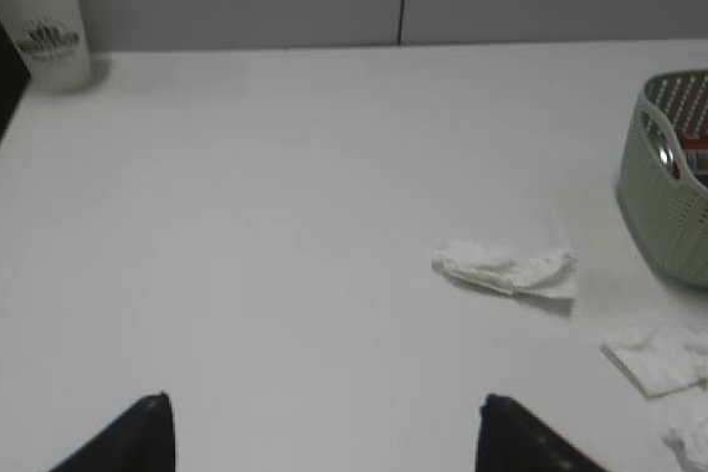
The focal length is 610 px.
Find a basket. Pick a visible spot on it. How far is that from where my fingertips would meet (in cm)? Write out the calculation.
Where the fingertips would meet: pixel (325, 445), depth ≈ 12.0 cm
Basket: pixel (662, 195), depth ≈ 42.7 cm
Forward = object depth − fingertip depth = 42.7 − 12.0 = 30.7 cm
Right of the fingertips ≈ 24.0 cm
Down from the fingertips ≈ -9.2 cm
Total distance = √(forward² + right² + down²) = √(30.7² + 24.0² + (-9.2)²) = 40.0 cm
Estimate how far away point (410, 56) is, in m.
0.672
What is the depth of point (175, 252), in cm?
48.1
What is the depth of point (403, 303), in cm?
45.0
